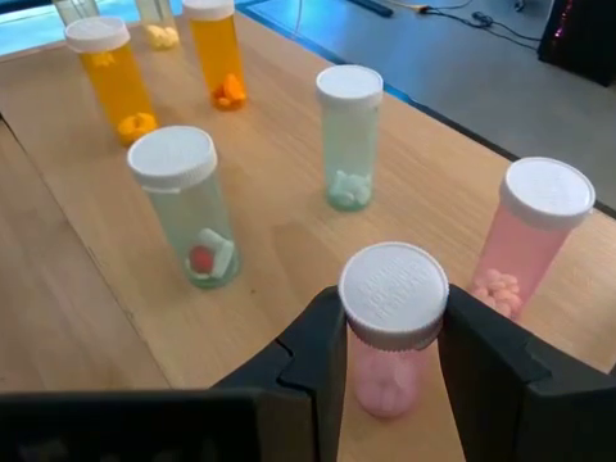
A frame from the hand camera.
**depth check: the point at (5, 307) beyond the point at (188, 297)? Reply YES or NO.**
YES

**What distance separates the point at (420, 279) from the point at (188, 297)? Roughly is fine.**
approx. 11 cm

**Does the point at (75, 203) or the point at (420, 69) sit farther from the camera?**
the point at (420, 69)

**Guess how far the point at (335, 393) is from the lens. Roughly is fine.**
approx. 8 cm

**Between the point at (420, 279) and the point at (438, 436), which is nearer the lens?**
the point at (420, 279)

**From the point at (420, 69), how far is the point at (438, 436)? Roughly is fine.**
approx. 242 cm

